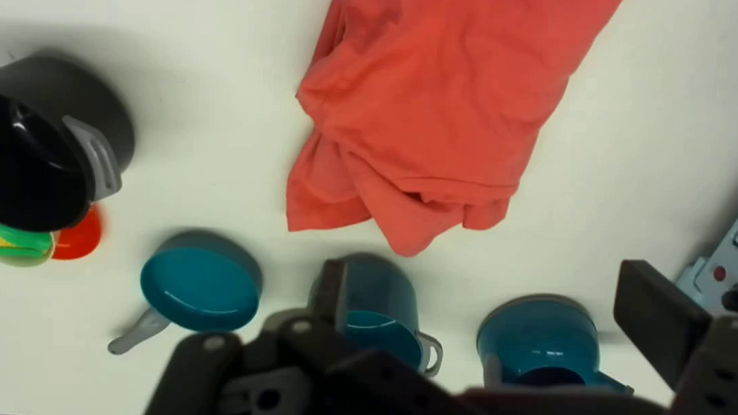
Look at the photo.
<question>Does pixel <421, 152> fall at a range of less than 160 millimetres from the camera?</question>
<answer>No</answer>
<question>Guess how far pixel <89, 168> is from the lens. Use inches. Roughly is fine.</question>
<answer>14 inches</answer>
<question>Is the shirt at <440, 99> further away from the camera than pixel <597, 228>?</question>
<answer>No</answer>
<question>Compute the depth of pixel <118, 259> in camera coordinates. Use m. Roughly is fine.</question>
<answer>0.51 metres</answer>
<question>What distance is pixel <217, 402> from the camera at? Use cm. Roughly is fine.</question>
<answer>9 centimetres</answer>
